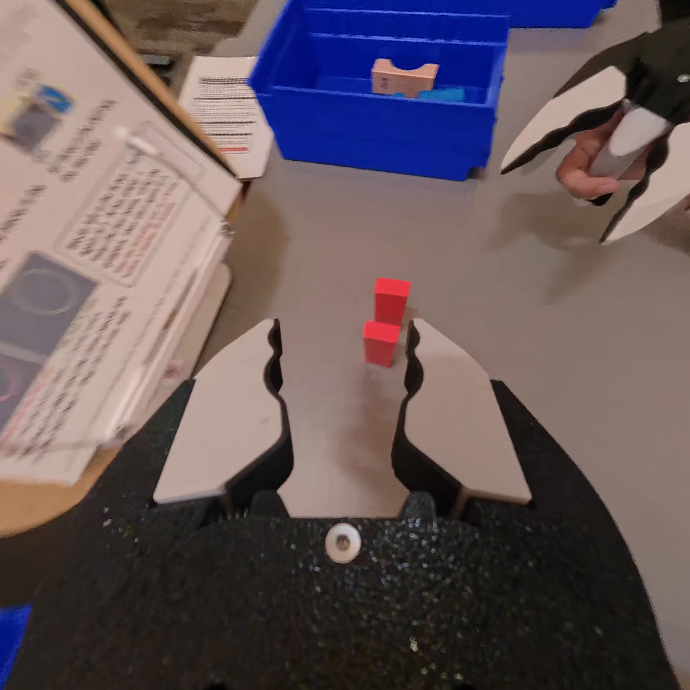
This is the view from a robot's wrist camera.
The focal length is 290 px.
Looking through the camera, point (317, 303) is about 35.5 cm away.
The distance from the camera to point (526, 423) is 7.5 cm.
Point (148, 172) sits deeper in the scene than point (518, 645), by 19.0 cm.
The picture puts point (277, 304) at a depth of 36.0 cm.
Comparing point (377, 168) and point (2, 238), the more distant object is point (377, 168).
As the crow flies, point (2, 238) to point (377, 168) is 38.9 cm.
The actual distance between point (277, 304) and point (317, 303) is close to 4.9 cm.
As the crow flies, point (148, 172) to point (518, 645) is 31.5 cm.
